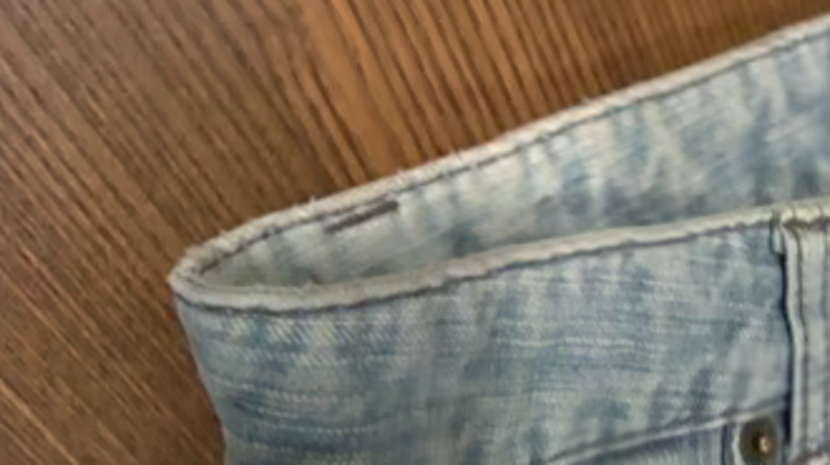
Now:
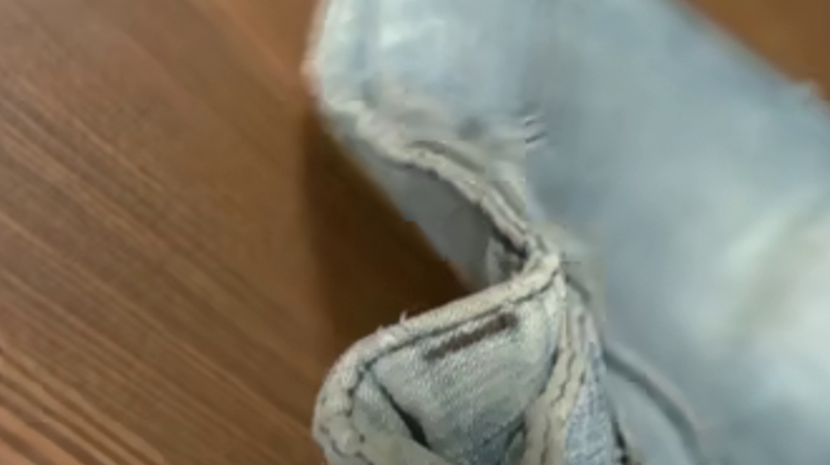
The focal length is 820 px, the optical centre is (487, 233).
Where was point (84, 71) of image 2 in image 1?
[8, 237]
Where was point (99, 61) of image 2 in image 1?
[49, 220]
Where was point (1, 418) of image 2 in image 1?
out of view
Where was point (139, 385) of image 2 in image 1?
out of view
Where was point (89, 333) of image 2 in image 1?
out of view
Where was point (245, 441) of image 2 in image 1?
out of view
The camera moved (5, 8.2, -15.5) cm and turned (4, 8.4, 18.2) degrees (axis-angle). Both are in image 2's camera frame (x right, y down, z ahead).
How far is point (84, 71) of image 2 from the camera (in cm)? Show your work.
Same point in image 1: (8, 237)
Lens distortion: small
With the camera's turn undone = (8, 237) rotated by (-4, -8.4, -18.2) degrees = (-135, 484)
Parallax in y = 484 - 71 = 413 px
Pixels from centre = 484 - 233 = 251 px
Depth = (focal length × move down - pixels from centre × move ahead) / parallax = (820 × 8.2 - 251 × (-15.5)) / 413 = (6724 - (-3890.5)) / 413 = 10614.5 / 413 = 25.7 cm
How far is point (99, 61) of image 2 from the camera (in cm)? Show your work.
Same point in image 1: (49, 220)
Lens distortion: small
With the camera's turn undone = (49, 220) rotated by (-4, -8.4, -18.2) degrees = (-92, 450)
Parallax in y = 450 - 61 = 389 px
Pixels from centre = 450 - 233 = 217 px
Depth = (focal length × move down - pixels from centre × move ahead) / parallax = (820 × 8.2 - 217 × (-15.5)) / 389 = (6724 - (-3363.5)) / 389 = 10087.5 / 389 = 25.9 cm
